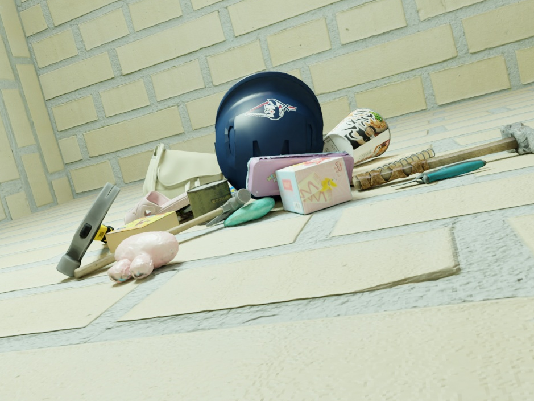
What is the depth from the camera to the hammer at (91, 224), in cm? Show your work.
Edges: (113, 185), (63, 274)
Real size across the line of sight ≈ 20.0 cm
Size in the image = √((113 - 63)² + (274 - 185)²) = 102 px
Focal length ≈ 520 px
Distance from the camera = focal length · real size / size in the image = 520 · 20.0 / 102 = 102.0 cm
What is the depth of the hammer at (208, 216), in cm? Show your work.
Edges: (75, 277), (250, 194)
Real size across the line of sight ≈ 34.2 cm
Size in the image = √((250 - 75)² + (277 - 194)²) = 194 px
Distance from the camera = focal length · real size / size in the image = 520 · 34.2 / 194 = 91.7 cm
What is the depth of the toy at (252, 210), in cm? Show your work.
Edges: (223, 225), (274, 200)
Real size across the line of sight ≈ 10.6 cm
Size in the image = √((274 - 223)² + (225 - 200)²) = 57 px
Distance from the camera = focal length · real size / size in the image = 520 · 10.6 / 57 = 96.7 cm
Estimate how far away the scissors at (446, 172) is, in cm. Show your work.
Edges: (415, 181), (485, 162)
Real size across the line of sight ≈ 12.2 cm
Size in the image = √((485 - 415)² + (181 - 162)²) = 73 px
Distance from the camera = focal length · real size / size in the image = 520 · 12.2 / 73 = 86.9 cm
